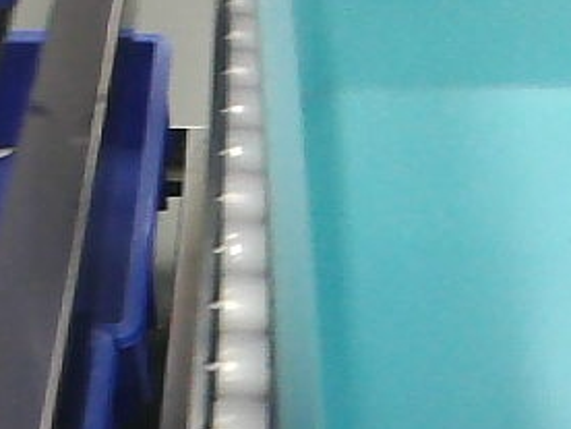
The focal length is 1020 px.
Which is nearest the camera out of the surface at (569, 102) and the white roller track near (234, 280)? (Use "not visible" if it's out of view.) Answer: the surface at (569, 102)
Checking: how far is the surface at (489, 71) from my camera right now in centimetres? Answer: about 23.5 centimeters
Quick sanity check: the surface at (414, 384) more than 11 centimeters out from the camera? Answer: yep
